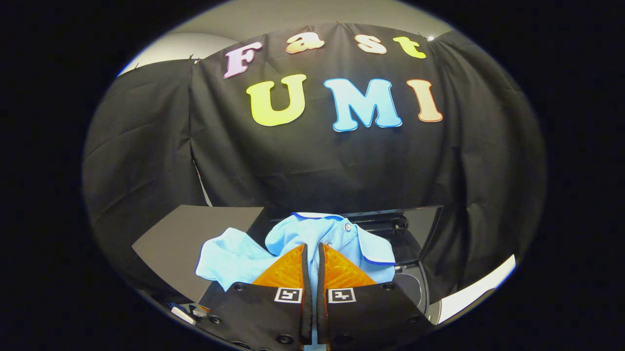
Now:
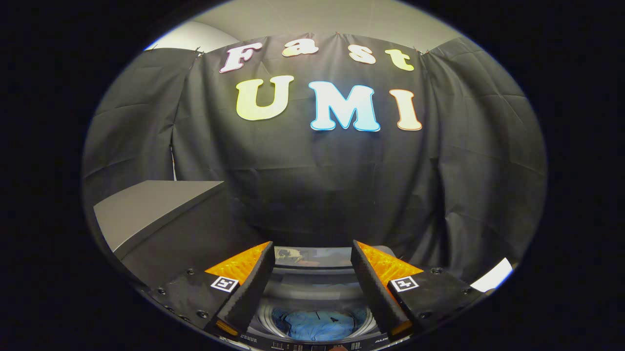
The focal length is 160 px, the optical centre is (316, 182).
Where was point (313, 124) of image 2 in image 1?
[335, 126]
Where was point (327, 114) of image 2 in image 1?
[348, 114]
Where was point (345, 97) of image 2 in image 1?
[364, 94]
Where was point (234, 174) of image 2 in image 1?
[262, 180]
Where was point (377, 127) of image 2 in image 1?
[399, 122]
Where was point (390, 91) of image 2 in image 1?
[408, 82]
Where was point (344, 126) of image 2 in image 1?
[367, 124]
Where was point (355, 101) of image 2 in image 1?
[374, 96]
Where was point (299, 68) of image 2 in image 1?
[309, 66]
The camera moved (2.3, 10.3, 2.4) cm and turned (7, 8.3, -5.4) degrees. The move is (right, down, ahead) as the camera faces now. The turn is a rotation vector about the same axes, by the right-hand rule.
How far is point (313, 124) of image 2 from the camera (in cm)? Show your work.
Match in image 1: (335, 126)
Lens distortion: too large to triangulate
Depth by eye ≈ 71.4 cm
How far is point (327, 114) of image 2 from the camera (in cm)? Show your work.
Match in image 1: (348, 114)
Lens distortion: too large to triangulate
Depth by eye ≈ 70.1 cm
